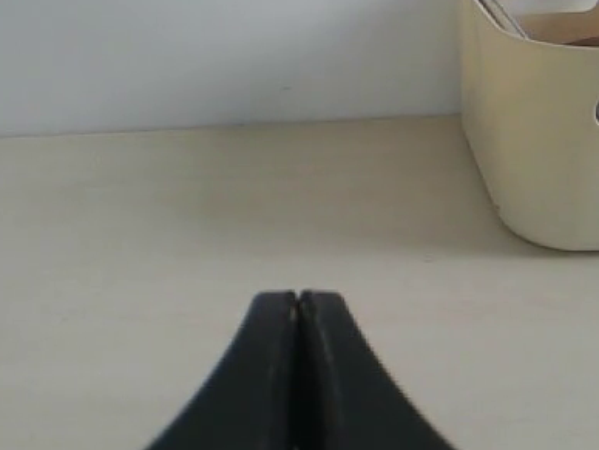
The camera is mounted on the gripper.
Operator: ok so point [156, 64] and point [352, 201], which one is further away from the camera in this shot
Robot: It's point [156, 64].
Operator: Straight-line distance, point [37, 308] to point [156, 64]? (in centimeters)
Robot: Roughly 25.9 cm in a straight line.
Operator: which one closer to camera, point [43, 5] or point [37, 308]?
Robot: The nearer one is point [37, 308].
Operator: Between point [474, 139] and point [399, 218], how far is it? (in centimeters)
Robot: Roughly 10.2 cm.
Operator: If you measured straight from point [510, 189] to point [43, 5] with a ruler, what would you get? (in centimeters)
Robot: I'd say 39.5 cm.
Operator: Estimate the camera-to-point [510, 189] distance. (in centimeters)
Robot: Its depth is about 49.2 cm.
